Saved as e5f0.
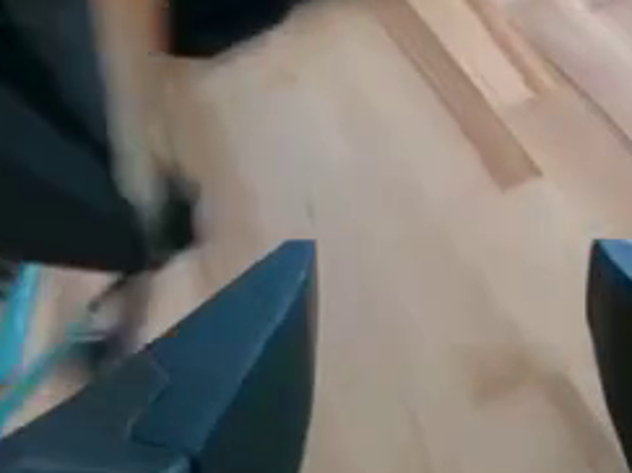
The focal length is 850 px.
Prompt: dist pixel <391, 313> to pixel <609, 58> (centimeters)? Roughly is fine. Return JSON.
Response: {"value_cm": 20}

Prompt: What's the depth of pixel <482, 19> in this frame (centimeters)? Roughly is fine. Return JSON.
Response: {"value_cm": 49}

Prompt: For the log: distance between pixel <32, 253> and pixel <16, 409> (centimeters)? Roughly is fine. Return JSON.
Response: {"value_cm": 25}

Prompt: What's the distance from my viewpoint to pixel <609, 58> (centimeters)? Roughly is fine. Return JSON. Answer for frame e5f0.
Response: {"value_cm": 45}

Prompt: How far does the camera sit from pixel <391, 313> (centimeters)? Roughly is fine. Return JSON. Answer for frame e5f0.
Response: {"value_cm": 37}

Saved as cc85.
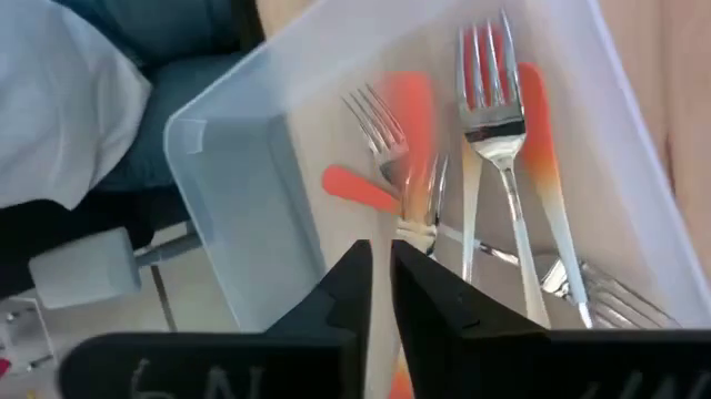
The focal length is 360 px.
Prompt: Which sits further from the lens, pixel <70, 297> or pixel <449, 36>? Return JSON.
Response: {"value": "pixel <70, 297>"}

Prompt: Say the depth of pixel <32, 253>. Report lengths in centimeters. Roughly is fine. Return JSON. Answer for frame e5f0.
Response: {"value_cm": 14}

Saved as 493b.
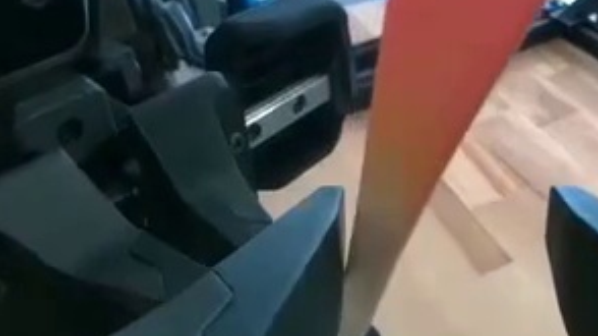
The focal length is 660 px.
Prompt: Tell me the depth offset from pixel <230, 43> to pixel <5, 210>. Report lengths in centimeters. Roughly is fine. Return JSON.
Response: {"value_cm": -6}

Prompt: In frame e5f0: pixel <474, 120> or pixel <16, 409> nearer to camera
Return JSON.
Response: {"value": "pixel <16, 409>"}

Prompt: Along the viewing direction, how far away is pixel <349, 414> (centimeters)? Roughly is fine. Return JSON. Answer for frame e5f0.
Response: {"value_cm": 34}

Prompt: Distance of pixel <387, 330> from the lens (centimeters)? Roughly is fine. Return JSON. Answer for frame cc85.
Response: {"value_cm": 22}

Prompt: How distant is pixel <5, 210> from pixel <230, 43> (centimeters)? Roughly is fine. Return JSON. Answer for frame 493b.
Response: {"value_cm": 8}

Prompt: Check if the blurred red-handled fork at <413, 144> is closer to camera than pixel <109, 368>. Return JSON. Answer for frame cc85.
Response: {"value": false}

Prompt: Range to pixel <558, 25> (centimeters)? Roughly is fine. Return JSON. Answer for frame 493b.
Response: {"value_cm": 56}

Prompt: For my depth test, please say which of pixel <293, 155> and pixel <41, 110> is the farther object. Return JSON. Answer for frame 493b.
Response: {"value": "pixel <293, 155>"}

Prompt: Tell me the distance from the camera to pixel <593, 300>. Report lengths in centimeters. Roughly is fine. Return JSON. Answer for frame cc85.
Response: {"value_cm": 16}

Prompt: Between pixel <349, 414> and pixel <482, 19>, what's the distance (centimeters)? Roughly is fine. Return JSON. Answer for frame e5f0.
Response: {"value_cm": 26}

